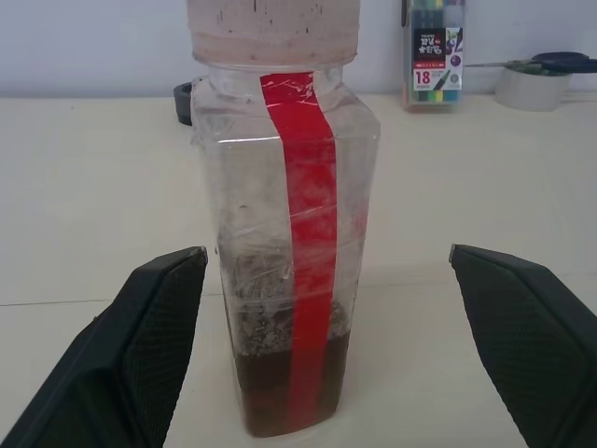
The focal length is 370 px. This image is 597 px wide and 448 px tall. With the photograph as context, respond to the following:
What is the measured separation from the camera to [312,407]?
14.4 centimetres

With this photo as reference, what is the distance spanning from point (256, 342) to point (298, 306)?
0.062 feet

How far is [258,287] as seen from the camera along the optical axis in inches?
4.08

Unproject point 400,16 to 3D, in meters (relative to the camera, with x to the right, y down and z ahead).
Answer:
(0.134, -0.277, 0.480)

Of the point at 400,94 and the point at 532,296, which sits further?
the point at 400,94

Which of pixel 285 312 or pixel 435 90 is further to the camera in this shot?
pixel 435 90

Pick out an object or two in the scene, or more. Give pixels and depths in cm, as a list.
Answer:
- reddish-brown drink (266, 391): 13.1 cm
- bottle (288, 252): 9.9 cm

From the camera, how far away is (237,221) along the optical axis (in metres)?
0.091

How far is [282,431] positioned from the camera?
0.149 metres

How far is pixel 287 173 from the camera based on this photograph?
0.085 metres

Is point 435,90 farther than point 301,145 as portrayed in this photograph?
Yes

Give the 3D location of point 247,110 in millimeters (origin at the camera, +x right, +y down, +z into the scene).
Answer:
(-12, -27, 86)

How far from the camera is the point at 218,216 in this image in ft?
0.302

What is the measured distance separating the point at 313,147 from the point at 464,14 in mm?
482

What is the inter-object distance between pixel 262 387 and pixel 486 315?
0.265ft

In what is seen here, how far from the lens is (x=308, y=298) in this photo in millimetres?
109

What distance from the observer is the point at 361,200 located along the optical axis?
0.097m
